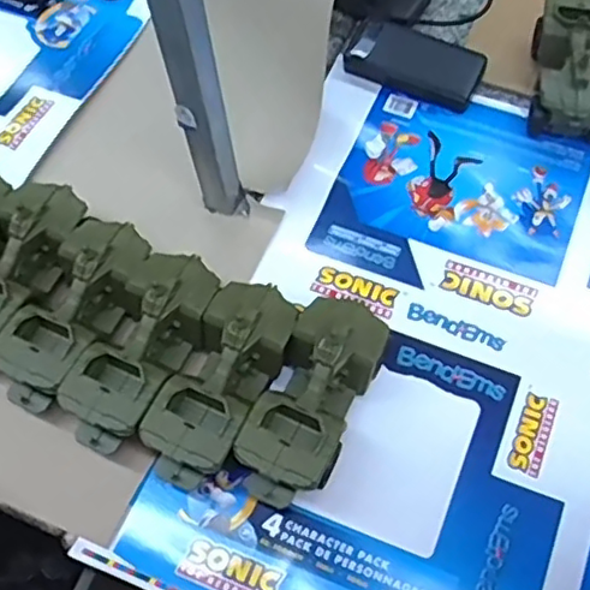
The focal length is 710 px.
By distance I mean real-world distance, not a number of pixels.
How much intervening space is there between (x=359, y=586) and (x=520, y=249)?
37.0 cm

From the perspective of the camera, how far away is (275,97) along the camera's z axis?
28.59 inches

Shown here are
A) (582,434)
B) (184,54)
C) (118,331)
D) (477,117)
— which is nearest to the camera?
(184,54)

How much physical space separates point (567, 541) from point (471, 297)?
0.245 meters

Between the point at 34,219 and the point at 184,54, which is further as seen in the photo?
the point at 34,219

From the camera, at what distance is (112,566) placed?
1.981 ft

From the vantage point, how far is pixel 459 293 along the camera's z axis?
70.1 cm

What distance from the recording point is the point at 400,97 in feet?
2.674

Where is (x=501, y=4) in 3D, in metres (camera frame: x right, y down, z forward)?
(0.232, -0.324, 0.793)

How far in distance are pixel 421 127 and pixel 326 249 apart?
0.608 feet

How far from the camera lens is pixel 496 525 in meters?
0.599

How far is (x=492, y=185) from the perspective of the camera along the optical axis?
0.764 metres

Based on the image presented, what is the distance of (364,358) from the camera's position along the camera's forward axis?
61.1cm

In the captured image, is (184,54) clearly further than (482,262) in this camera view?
No

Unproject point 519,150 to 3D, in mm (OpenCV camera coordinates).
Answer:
(249, -159, 775)

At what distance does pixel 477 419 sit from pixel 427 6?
51.4cm

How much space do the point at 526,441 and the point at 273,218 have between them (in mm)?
342

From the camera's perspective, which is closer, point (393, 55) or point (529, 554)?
point (529, 554)

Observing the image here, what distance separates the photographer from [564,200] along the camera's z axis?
742 millimetres

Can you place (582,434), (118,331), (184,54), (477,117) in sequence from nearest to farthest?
(184,54) < (582,434) < (118,331) < (477,117)

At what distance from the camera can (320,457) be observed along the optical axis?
0.578 metres

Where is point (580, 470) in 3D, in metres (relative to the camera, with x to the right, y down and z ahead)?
(0.258, 0.158, 0.615)

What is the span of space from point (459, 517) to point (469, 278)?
0.781 feet
